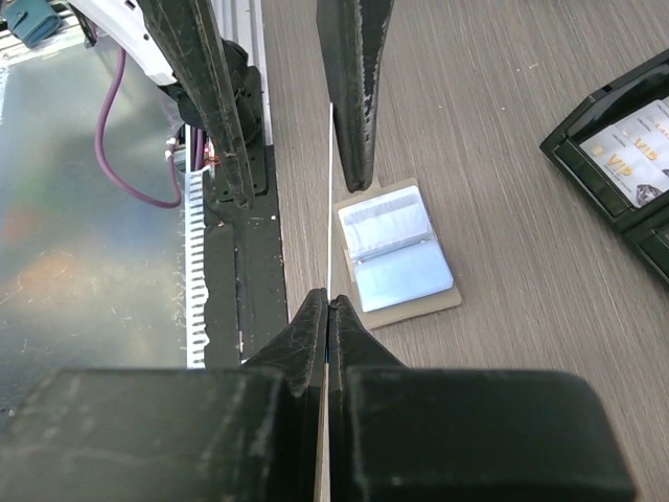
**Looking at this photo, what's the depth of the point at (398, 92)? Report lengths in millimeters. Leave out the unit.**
518

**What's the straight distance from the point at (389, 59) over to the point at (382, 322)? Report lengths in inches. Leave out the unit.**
13.6

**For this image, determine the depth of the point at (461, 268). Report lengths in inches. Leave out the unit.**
17.3

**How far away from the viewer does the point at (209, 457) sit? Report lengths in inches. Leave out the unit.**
1.2

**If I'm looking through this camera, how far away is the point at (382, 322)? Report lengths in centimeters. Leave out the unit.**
41.4

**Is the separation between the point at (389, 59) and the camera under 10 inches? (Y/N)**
N

